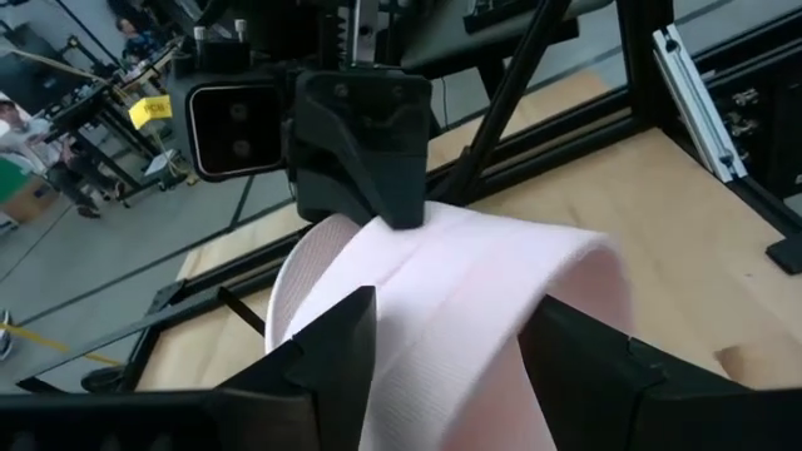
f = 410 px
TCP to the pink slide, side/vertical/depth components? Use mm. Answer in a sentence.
It's 6 millimeters to the right, 8 millimeters up and 0 millimeters forward.

